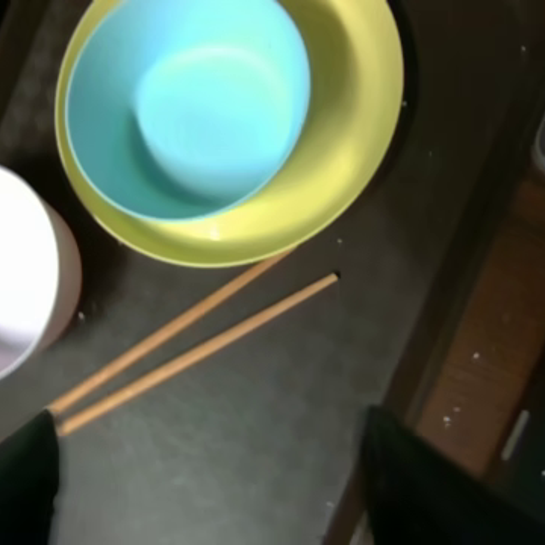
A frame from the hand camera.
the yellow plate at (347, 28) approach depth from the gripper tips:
20 cm.
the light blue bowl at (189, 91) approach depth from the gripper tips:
22 cm.
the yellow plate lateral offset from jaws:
Right: 7 cm.
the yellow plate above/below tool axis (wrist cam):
Up: 8 cm.
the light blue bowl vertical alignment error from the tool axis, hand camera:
Up: 5 cm.
